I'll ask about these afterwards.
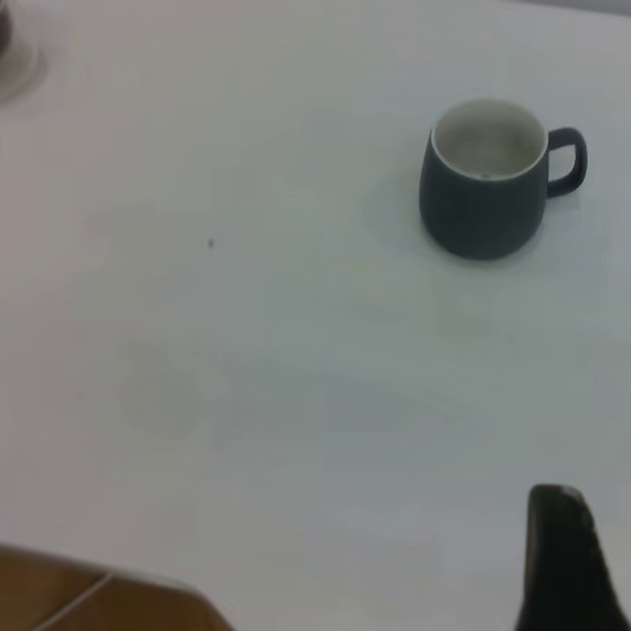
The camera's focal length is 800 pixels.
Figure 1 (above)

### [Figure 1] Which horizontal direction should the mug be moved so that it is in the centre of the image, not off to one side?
left

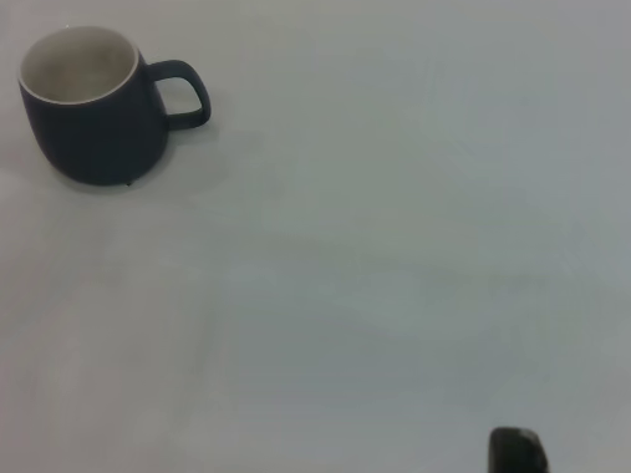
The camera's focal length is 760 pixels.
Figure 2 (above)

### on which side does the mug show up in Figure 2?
left

